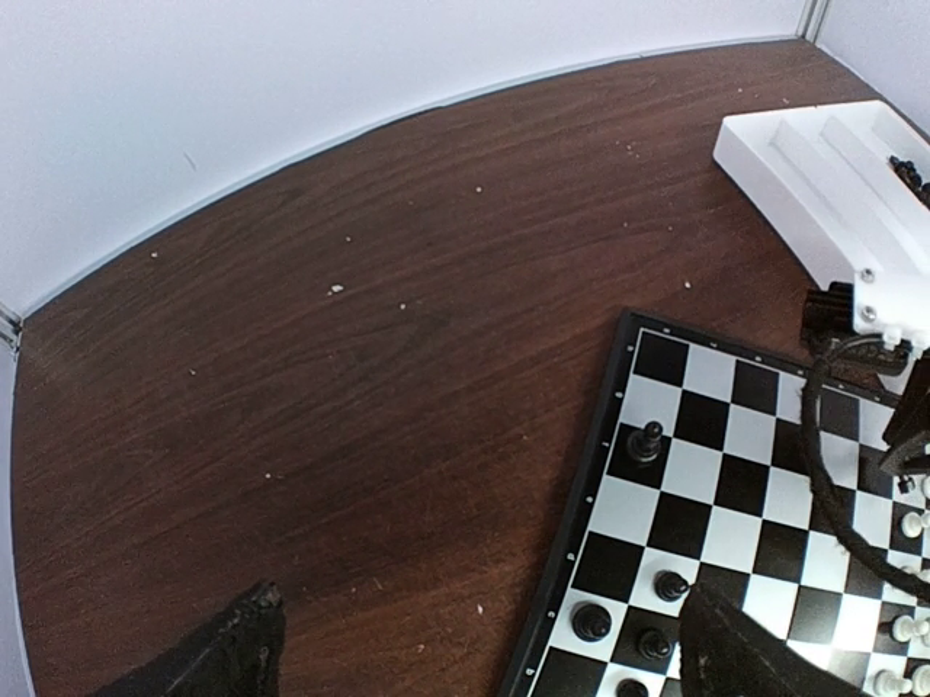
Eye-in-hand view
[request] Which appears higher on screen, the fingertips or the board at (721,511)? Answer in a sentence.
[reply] The board at (721,511) is higher in the picture.
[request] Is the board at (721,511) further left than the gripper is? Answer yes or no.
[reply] no
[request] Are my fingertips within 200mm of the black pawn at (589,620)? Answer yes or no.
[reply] yes
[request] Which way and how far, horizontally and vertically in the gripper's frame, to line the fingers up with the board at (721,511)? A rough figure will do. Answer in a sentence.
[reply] The alignment correction needed for the board at (721,511) in the gripper frame is 13cm to the right and 8cm down.
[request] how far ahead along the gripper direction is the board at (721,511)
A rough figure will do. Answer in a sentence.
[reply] In the pointing direction, the distance still to close between the jaws and the board at (721,511) is 12cm.
